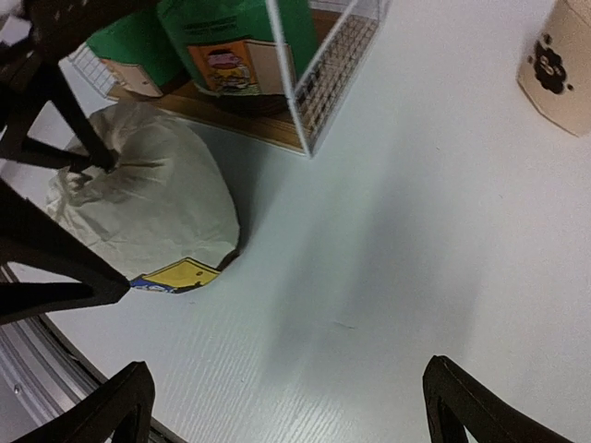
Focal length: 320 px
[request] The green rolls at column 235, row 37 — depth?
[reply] Estimated at 18.8 cm.
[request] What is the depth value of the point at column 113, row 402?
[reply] The point at column 113, row 402 sits about 6.8 cm away.
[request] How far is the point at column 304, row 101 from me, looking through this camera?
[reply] The point at column 304, row 101 sits about 26.7 cm away.
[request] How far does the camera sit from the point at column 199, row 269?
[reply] Its depth is about 21.5 cm.
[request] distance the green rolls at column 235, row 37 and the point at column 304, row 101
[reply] About 9.5 cm.
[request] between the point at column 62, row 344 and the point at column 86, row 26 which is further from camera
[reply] The more distant is the point at column 62, row 344.
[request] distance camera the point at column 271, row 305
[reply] Approximately 23.2 cm.
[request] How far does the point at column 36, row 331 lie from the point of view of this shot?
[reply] Roughly 26.2 cm.
